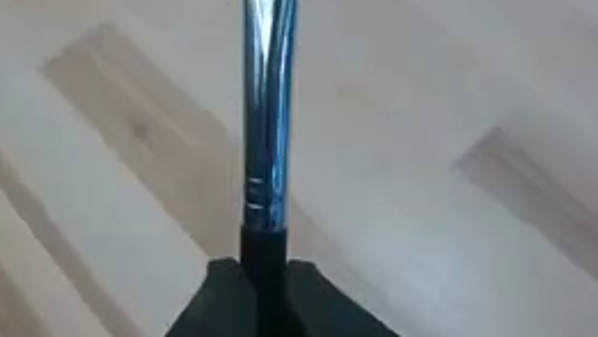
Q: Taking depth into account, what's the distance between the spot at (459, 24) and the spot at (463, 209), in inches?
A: 3.3
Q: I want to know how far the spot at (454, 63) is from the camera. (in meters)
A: 0.307
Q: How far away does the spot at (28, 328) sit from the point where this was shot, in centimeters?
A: 25.6
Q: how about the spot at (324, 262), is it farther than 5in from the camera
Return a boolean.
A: true
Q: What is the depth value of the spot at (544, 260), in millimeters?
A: 265
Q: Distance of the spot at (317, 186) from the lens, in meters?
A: 0.281
